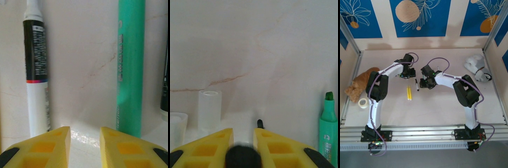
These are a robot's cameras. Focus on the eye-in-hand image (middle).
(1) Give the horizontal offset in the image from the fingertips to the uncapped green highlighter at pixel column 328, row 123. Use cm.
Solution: right 8
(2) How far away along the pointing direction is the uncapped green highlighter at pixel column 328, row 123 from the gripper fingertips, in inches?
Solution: 1
